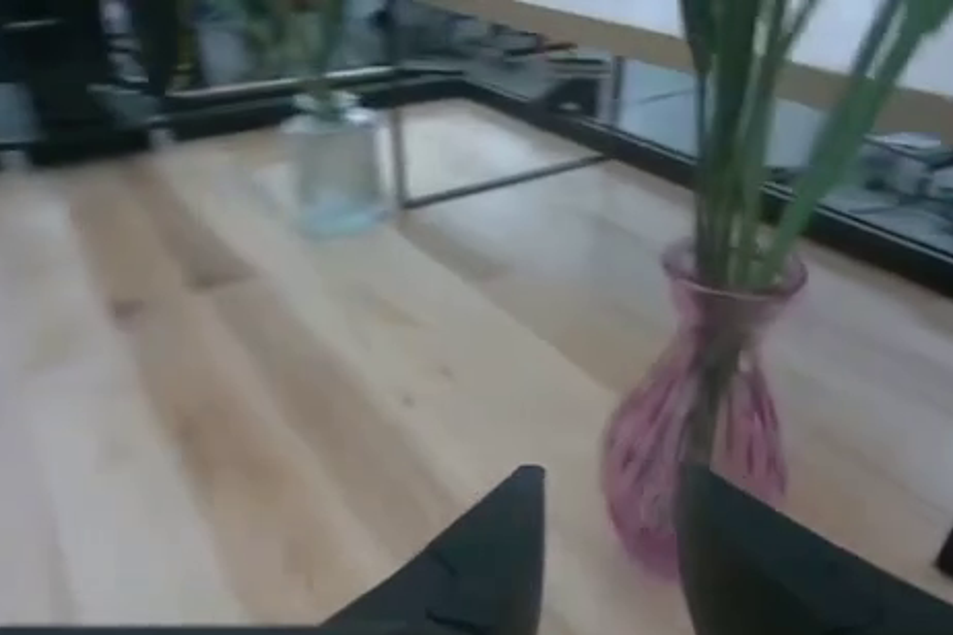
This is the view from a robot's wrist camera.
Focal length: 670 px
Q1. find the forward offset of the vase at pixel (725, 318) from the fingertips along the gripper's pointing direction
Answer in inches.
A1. 2.9 in.

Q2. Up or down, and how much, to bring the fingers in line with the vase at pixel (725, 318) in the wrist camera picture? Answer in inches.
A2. Up by 0.3 in.

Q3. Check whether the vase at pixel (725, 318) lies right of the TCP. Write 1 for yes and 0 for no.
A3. 1

